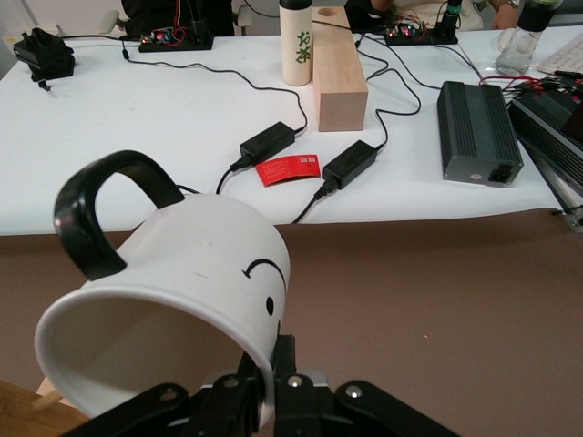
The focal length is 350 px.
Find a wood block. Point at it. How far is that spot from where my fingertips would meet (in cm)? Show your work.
Where the fingertips would meet: at (272, 355), depth ≈ 16.4 cm
Wood block: at (341, 90), depth ≈ 67.8 cm
Forward = object depth - fingertip depth = 67.8 - 16.4 = 51.4 cm
Right of the fingertips ≈ 10.0 cm
Down from the fingertips ≈ -31.7 cm
Straight-line distance = sqrt(forward^2 + right^2 + down^2) = sqrt(51.4^2 + 10.0^2 + (-31.7)^2) = 61.2 cm
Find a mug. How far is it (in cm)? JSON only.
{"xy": [175, 337], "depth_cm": 19.1}
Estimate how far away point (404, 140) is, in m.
0.727
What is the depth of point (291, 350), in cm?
14.6
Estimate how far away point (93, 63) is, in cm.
92.7
